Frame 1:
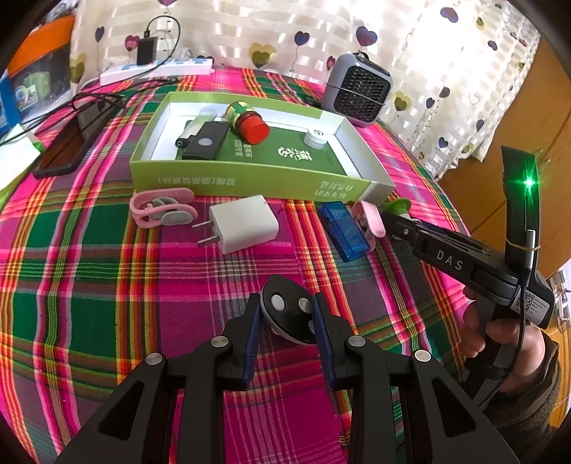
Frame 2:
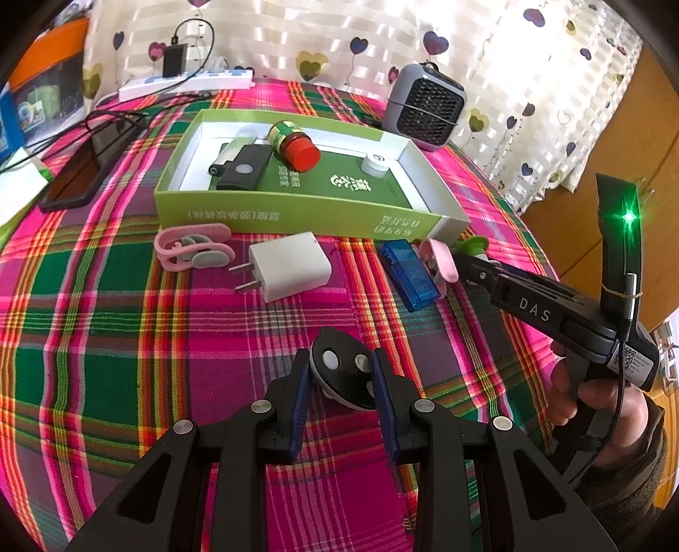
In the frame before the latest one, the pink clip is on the left.
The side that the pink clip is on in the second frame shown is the left.
